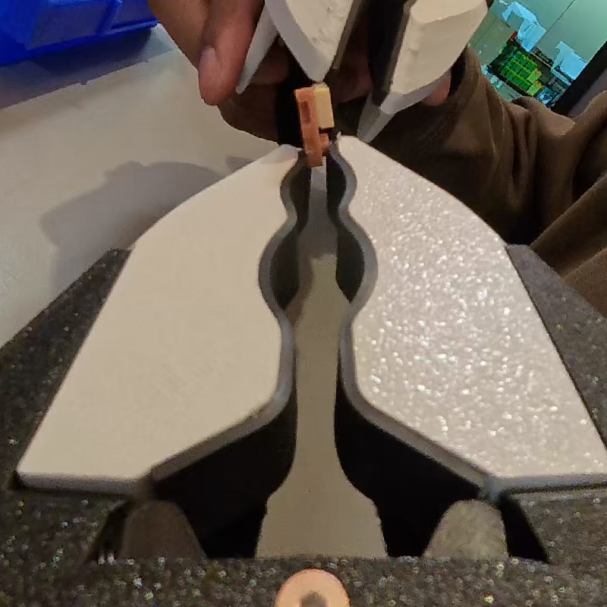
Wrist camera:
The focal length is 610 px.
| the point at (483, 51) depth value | 418.9 cm |
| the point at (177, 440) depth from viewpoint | 7.2 cm |
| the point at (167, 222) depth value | 10.1 cm |
